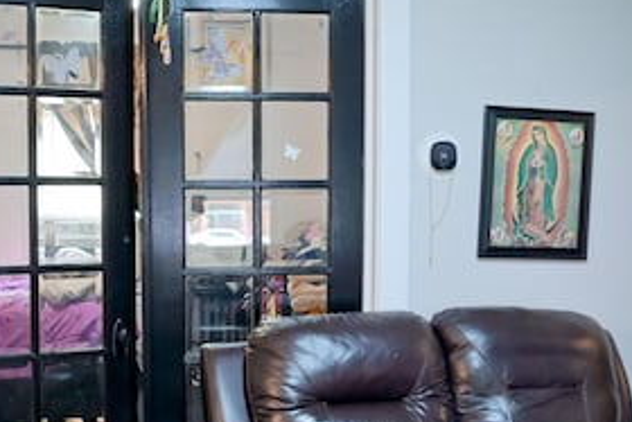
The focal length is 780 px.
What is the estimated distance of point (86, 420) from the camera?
281 cm

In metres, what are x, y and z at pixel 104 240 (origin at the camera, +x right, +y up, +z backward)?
(-0.79, -0.11, -2.85)

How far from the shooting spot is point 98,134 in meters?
2.84

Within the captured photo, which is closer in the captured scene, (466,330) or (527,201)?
(466,330)

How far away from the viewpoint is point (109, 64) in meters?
2.86

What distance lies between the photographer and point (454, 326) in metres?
2.79

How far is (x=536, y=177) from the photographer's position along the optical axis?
3.31 meters

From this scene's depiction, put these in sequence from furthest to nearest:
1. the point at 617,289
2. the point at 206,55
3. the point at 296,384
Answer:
the point at 617,289 → the point at 206,55 → the point at 296,384

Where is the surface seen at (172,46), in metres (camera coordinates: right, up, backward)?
(-0.53, 0.60, -2.86)

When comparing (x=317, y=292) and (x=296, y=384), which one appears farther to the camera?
(x=317, y=292)

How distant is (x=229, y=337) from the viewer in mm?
2950

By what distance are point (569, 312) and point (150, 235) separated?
1603 mm

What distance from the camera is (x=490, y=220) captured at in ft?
10.7

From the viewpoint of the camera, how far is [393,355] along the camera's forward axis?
8.59ft

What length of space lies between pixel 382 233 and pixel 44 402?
1.43 meters

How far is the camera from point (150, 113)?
2.83m

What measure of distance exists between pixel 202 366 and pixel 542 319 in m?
1.24

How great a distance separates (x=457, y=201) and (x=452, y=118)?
324 mm

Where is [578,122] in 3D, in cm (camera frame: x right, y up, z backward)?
(103, 34, -339)

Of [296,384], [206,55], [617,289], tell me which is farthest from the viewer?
[617,289]

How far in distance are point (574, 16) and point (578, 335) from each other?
1306mm

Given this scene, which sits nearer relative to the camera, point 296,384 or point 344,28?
point 296,384

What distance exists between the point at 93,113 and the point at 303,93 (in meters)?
0.79
